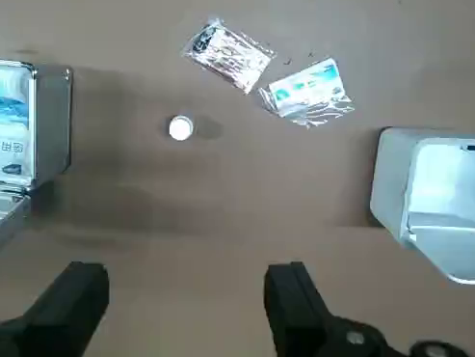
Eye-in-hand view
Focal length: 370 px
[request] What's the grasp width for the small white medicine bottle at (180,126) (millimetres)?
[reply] It's about 33mm across.
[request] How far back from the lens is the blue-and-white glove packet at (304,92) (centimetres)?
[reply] The blue-and-white glove packet at (304,92) sits about 55.0cm away.
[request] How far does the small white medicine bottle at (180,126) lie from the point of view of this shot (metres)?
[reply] Maybe 0.508m.
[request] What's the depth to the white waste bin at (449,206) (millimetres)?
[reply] Depth: 570mm.
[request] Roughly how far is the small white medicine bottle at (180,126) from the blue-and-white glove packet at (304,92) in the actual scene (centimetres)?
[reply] About 19.2cm.
